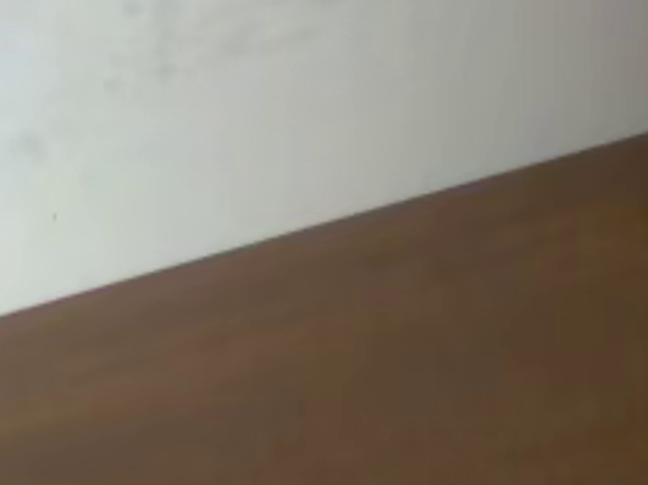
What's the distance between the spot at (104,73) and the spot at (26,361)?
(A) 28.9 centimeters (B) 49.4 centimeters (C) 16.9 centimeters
C
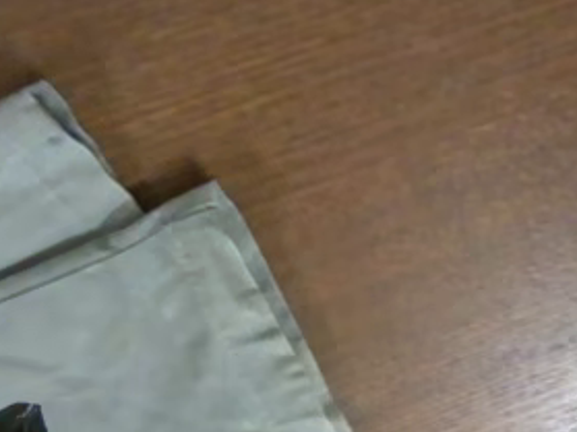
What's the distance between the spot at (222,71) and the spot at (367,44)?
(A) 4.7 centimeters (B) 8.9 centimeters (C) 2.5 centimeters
A
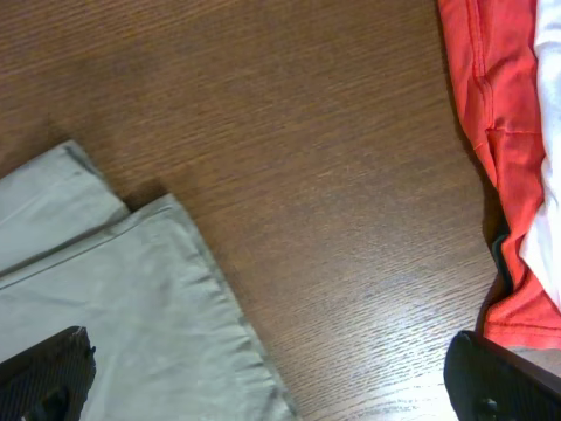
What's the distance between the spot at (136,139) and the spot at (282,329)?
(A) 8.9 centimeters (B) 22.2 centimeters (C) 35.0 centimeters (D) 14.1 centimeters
D
